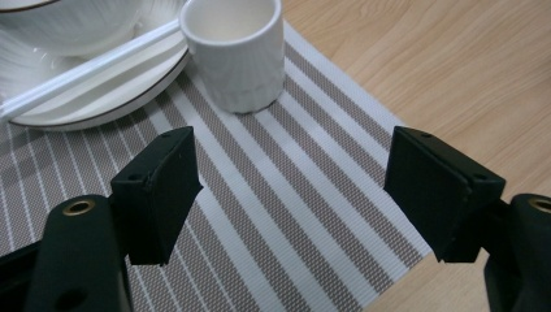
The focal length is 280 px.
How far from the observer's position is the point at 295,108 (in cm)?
21.7

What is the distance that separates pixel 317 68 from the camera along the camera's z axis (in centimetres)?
23.6

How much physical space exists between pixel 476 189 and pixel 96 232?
9.0 centimetres

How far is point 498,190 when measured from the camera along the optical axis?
7.0cm

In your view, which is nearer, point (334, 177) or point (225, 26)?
point (334, 177)

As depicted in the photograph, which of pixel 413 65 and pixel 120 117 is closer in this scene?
pixel 120 117

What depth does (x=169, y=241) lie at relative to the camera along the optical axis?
0.266 ft

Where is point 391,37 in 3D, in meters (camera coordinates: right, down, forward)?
(0.103, -0.105, 0.248)

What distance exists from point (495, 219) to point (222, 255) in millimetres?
139

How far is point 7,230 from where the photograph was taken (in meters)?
0.188

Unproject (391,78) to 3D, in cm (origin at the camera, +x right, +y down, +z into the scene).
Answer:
(9.3, -6.2, 22.5)

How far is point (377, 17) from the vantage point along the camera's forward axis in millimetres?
262

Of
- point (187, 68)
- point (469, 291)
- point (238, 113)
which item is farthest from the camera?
point (187, 68)

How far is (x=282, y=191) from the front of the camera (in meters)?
0.186

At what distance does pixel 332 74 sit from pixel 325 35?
0.049 m

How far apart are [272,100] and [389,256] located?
13.2 centimetres

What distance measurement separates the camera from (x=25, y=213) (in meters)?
0.193
